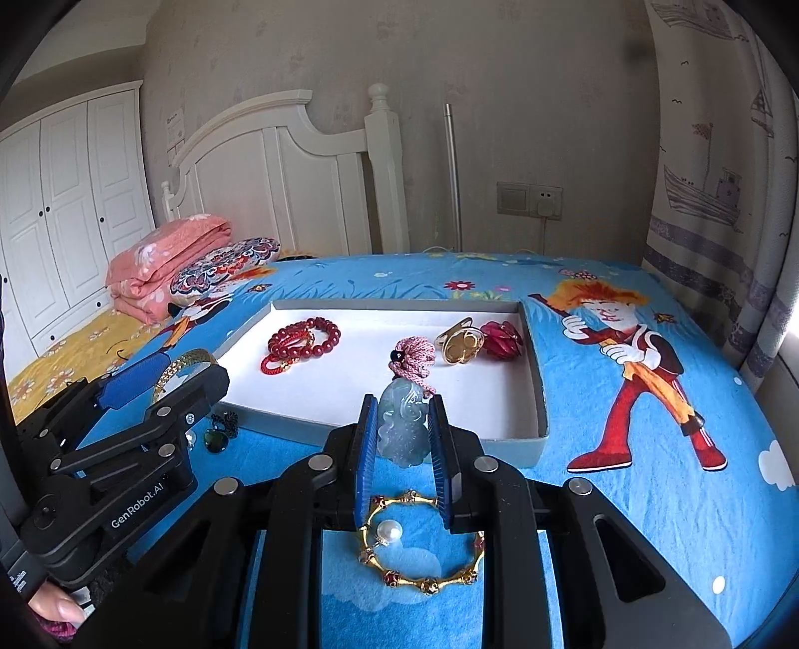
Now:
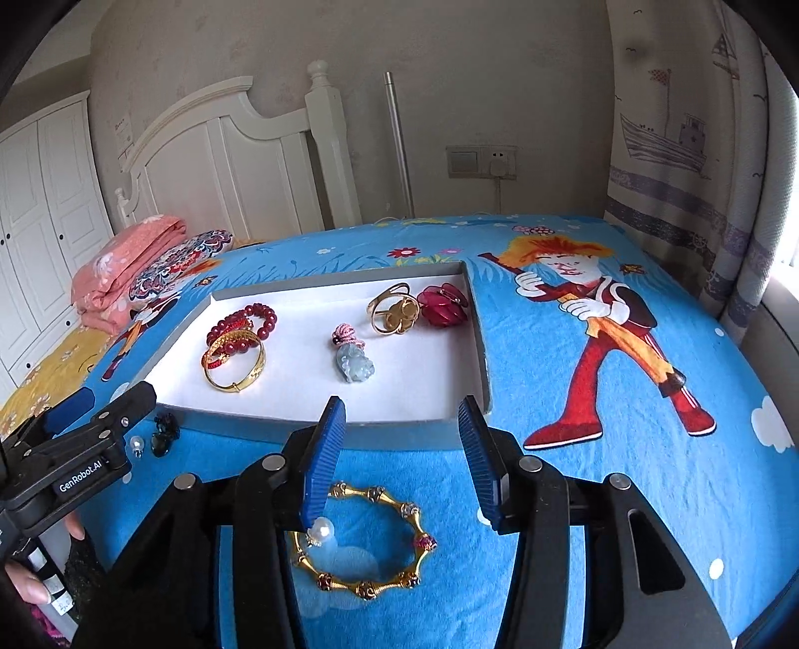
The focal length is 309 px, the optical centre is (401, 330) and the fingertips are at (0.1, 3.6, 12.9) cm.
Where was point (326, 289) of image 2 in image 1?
[388, 313]
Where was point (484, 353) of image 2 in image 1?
[542, 387]
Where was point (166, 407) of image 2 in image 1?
[225, 405]
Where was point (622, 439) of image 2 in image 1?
[648, 469]
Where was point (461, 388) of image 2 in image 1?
[516, 416]
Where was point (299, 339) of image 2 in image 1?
[360, 356]
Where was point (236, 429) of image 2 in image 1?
[298, 433]
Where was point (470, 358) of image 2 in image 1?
[525, 390]
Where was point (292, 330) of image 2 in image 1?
[354, 346]
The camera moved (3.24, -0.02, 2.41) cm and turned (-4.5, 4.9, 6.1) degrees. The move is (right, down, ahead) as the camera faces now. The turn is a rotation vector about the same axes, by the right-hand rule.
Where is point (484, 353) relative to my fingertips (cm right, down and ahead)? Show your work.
In image 1: (542, 387)
Lens distortion: too large to triangulate
Depth ≈ 17.5 cm
Right of the camera = (x - centre x) · depth / focal length = (484 - 401) · 17.5 / 309 = 4.7 cm
Down from the camera = (y - centre y) · depth / focal length = (353 - 330) · 17.5 / 309 = 1.3 cm
From the fingertips = (right, down, depth) - fingertips = (4.7, 1.3, 17.5) - (0.1, 3.6, 12.9) = (4.6, -2.3, 4.6) cm
Between the fingers? no
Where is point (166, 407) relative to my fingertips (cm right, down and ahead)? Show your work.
In image 1: (225, 405)
Lens distortion: too large to triangulate
Depth ≈ 17.3 cm
Right of the camera ≈ -17.3 cm
Down from the camera ≈ 5.7 cm
From the fingertips = (right, down, depth) - fingertips = (-17.3, 5.7, 17.3) - (0.1, 3.6, 12.9) = (-17.4, 2.1, 4.4) cm
Between the fingers? no
